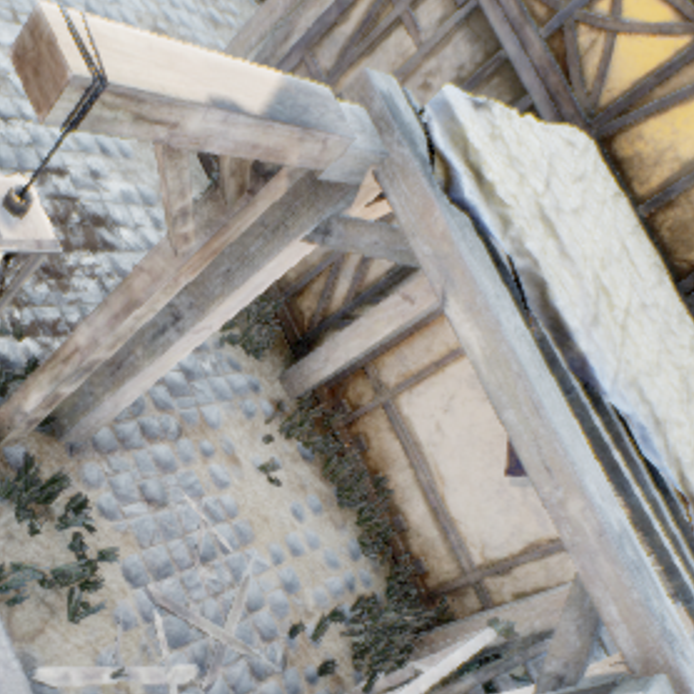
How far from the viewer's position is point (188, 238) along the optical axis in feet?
12.5

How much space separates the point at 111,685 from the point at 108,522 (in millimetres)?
1154

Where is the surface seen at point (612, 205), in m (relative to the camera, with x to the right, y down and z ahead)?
(1.61, -0.81, 5.81)

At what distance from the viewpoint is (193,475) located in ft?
20.2

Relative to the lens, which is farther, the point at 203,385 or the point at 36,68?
the point at 203,385

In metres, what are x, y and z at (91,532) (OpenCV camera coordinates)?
(-1.67, 1.20, 4.92)

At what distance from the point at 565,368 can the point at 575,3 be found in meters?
3.65

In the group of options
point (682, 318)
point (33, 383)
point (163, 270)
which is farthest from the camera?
point (682, 318)

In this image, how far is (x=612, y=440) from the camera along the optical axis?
419 cm

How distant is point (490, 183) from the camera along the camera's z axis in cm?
430

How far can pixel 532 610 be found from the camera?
6.52 meters

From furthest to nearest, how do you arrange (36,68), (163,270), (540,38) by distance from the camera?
(540,38) → (163,270) → (36,68)

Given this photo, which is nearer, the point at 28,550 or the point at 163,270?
the point at 163,270

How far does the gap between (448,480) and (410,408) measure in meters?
0.73

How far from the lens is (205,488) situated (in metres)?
6.20

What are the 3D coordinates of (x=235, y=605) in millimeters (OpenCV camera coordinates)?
(-828, 1944, 5754)

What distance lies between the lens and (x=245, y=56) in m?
8.27

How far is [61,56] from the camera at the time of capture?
2357mm

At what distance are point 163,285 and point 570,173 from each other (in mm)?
2694

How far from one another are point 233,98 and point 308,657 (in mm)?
4523

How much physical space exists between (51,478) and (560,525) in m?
3.09

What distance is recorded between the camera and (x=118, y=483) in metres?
5.54
